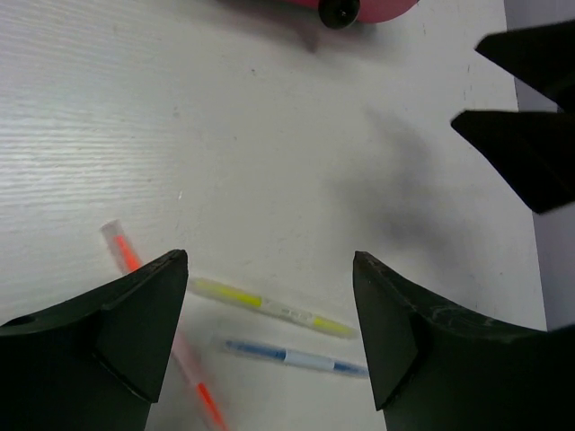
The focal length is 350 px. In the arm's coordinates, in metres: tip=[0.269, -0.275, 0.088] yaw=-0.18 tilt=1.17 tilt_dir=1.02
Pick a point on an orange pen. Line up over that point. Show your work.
Orange pen: pixel (128, 262)
Spot straight below the gripper: (188, 262)
Error right in the picture ~ -0.034 m
Error up in the picture ~ -0.001 m
Picture right, in the arm's axes = (cos(yaw), sin(yaw)) = (cos(-0.18), sin(-0.18)) = (0.984, -0.179)
Picture up, in the arm's axes = (-sin(yaw), cos(yaw)) = (0.179, 0.984)
Move = error right * picture right + error up * picture up = -0.034 * (0.984, -0.179) + (-0.001) * (0.179, 0.984) = (-0.034, 0.005) m
New position = tip + move = (0.269, -0.275) + (-0.034, 0.005) = (0.235, -0.270) m
Length of the move = sqrt((-0.034)**2 + 0.005**2) = 0.034 m
Lined up before moving (within 0.02 m)? 0.034 >= 0.02, so no
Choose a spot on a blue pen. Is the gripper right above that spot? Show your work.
Blue pen: pixel (290, 356)
Spot straight below the gripper: (188, 262)
Error right in the picture ~ 0.076 m
Error up in the picture ~ -0.064 m
Picture right, in the arm's axes = (cos(yaw), sin(yaw)) = (cos(-0.18), sin(-0.18)) = (0.984, -0.179)
Picture up, in the arm's axes = (-sin(yaw), cos(yaw)) = (0.179, 0.984)
Move = error right * picture right + error up * picture up = 0.076 * (0.984, -0.179) + (-0.064) * (0.179, 0.984) = (0.063, -0.077) m
New position = tip + move = (0.269, -0.275) + (0.063, -0.077) = (0.332, -0.352) m
Length of the move = sqrt(0.063**2 + (-0.077)**2) = 0.099 m
Lined up (within 0.02 m)? 0.099 >= 0.02, so no
